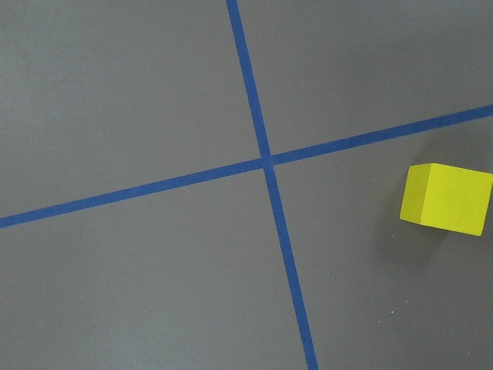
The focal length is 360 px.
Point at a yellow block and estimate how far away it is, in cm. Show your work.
Position in the image: (445, 196)
Opposite edges: (440, 228), (452, 167)
Size in pixels = sqrt((452 - 440)^2 + (228 - 167)^2) = 62 px
Real size ≈ 5.0 cm
Distance from the camera = focal length * real size / size in pixels = 360 * 5.0 / 62 = 29.0 cm
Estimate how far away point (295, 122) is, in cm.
34.1
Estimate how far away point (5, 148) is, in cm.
36.3
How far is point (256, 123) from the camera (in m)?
0.34
